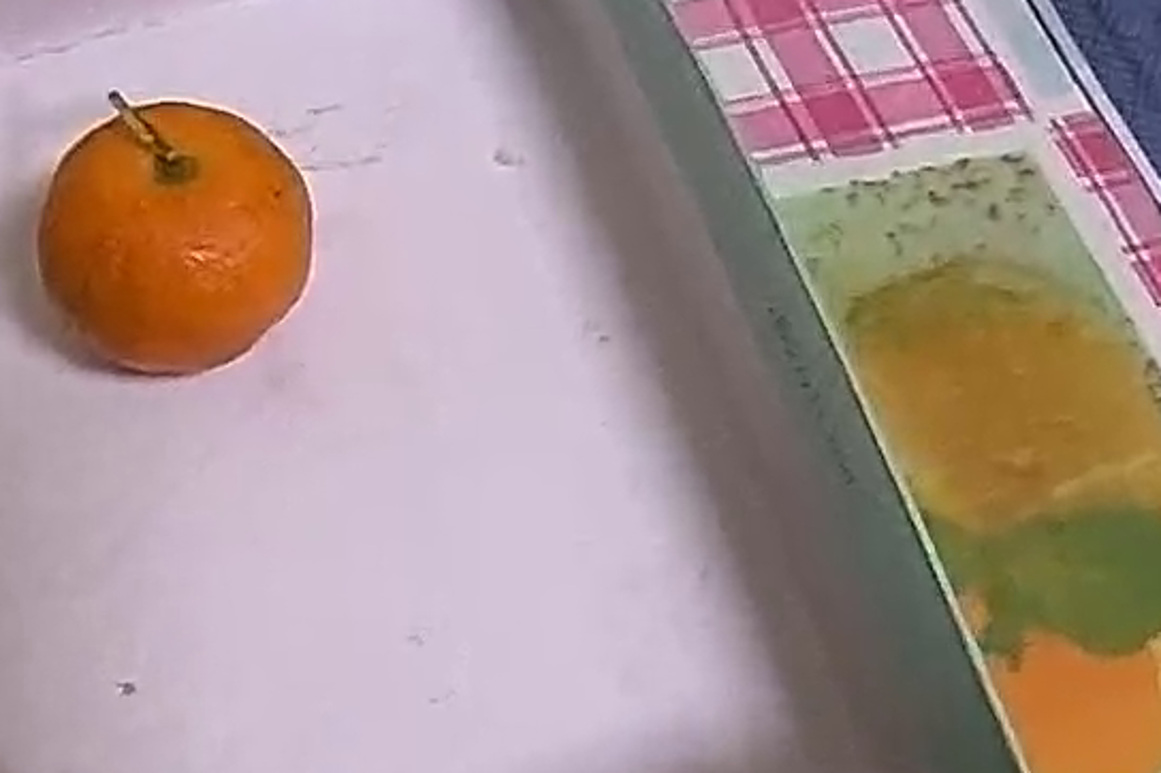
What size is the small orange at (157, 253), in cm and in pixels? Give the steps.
True size ≈ 3.3 cm
Edge pixels: (85, 337), (262, 134)
Size in the image = √((262 − 85)² + (337 − 134)²) = 269 px
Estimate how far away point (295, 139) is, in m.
0.18
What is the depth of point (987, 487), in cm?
16.7
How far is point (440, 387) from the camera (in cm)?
16.6
